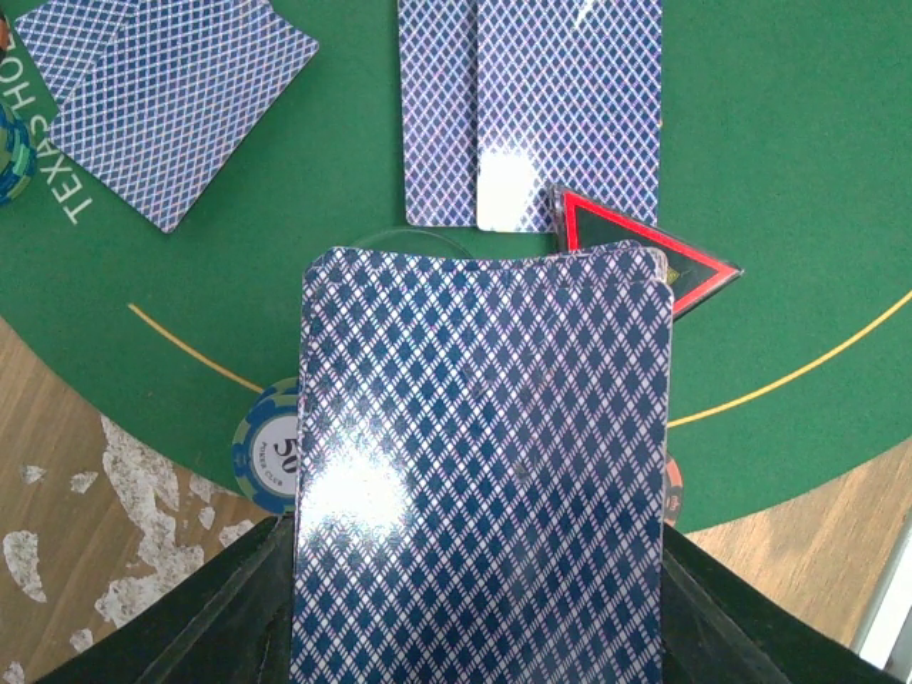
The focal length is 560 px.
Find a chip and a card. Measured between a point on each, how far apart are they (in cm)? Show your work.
Chip: at (264, 449), depth: about 18.3 cm
Card: at (567, 67), depth: about 18.8 cm
Difference across the image: about 16.3 cm
Depth difference = 18.8 - 18.3 = 0.5 cm
Total distance = sqrt(difference across the image^2 + depth difference^2) = sqrt(16.3^2 + 0.5^2) = 16.3 cm
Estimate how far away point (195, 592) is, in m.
0.064
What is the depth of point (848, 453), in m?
0.186
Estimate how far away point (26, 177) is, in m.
0.199
